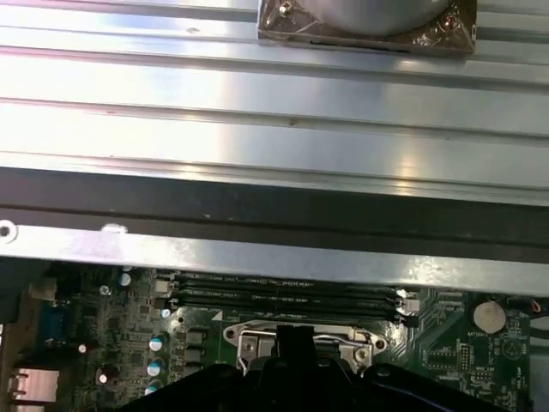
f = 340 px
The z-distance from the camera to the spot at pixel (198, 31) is 0.25m.
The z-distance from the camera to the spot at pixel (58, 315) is 0.21m.
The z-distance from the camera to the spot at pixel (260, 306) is 0.21m.
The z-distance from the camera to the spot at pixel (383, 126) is 0.25m.
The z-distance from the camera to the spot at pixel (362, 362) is 0.21m.
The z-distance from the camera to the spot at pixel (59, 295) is 0.20m.
